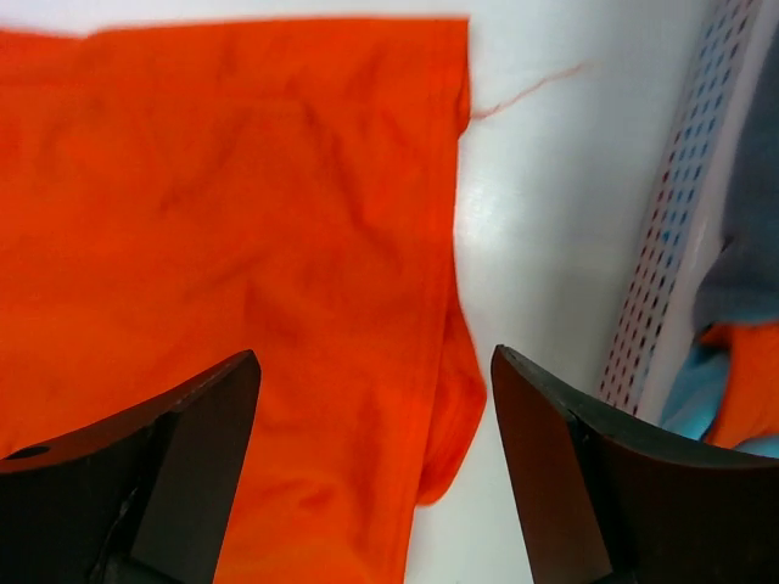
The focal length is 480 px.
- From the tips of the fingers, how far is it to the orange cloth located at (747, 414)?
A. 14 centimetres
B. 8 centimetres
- A
